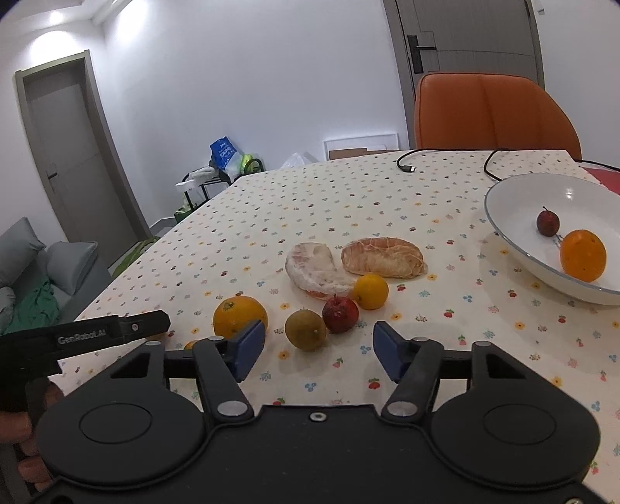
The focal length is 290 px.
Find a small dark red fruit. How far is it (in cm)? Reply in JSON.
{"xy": [548, 222], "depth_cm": 20.6}
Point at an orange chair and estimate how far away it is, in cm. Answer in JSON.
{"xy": [492, 113], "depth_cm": 55.0}
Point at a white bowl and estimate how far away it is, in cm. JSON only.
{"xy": [515, 248], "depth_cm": 16.4}
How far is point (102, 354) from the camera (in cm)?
21.7
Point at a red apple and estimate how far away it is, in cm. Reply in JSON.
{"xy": [340, 314], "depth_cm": 18.8}
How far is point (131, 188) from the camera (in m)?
2.305
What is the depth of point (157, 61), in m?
1.637
